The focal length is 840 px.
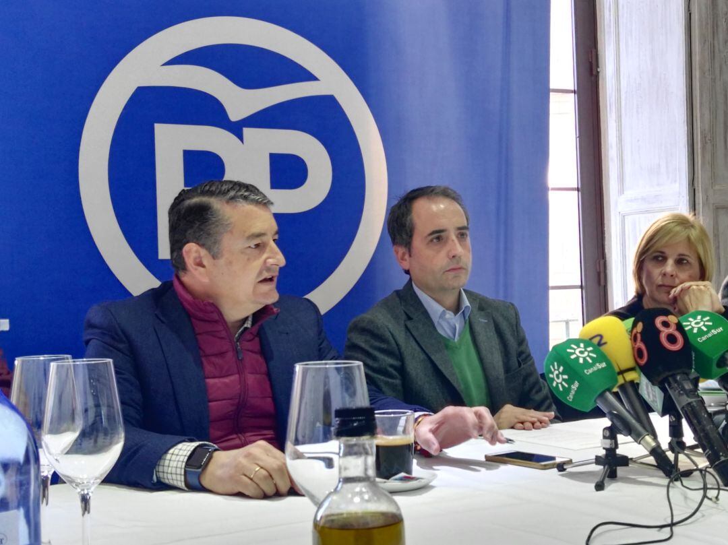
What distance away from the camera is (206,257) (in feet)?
6.90

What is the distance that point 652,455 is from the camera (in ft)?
4.40

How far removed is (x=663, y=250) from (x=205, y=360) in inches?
68.7

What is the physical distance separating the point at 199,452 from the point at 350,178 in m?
1.61

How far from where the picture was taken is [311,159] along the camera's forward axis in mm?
2779

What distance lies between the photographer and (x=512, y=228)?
3.15 meters

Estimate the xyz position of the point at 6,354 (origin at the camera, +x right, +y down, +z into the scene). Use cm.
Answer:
(-97, 22, 229)

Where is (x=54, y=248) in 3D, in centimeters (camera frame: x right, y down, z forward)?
(-88, -7, 240)

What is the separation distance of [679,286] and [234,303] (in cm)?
161

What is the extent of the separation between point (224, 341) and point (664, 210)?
2657 mm

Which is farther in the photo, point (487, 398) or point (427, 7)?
point (427, 7)

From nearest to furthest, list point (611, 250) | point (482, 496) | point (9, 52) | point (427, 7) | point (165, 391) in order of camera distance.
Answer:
1. point (482, 496)
2. point (165, 391)
3. point (9, 52)
4. point (427, 7)
5. point (611, 250)

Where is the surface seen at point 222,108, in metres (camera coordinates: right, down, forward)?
(-0.44, -0.52, 2.65)

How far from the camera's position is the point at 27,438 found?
0.72 meters

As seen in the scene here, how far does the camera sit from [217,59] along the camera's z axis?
8.71 ft

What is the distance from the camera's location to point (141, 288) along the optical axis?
2537 millimetres

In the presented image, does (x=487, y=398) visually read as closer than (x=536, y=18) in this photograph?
Yes

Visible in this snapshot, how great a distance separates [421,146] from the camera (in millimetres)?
3006

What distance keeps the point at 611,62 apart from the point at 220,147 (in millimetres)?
2356

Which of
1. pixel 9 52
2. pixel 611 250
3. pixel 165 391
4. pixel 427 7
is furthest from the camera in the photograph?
pixel 611 250

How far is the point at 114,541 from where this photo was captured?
1081mm

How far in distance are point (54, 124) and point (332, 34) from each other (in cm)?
97

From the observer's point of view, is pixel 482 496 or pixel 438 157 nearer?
pixel 482 496
